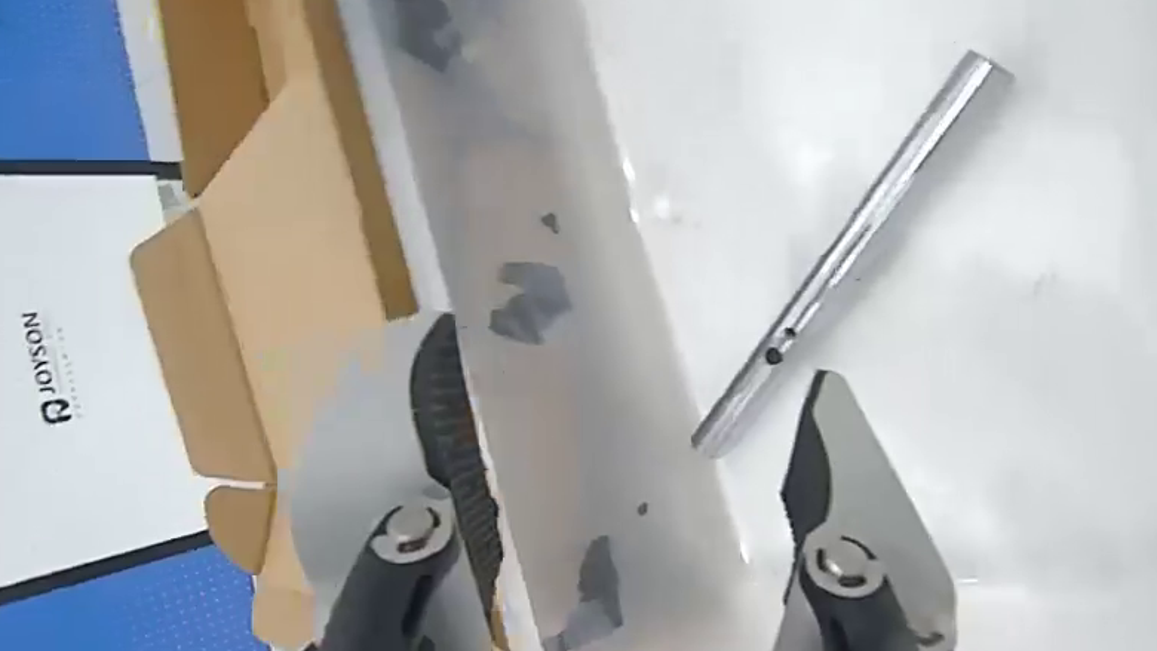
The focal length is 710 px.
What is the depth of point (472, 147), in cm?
24.2
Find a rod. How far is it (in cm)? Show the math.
Pixel: (853, 252)
Edges: (699, 449), (987, 60)
Apparent size = sqrt((987 - 699)^2 + (449 - 60)^2) = 484 px
Actual size ≈ 15.2 cm
Distance = focal length * actual size / apparent size = 710 * 15.2 / 484 = 22.3 cm
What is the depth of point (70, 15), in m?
2.50
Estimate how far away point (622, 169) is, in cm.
27.9
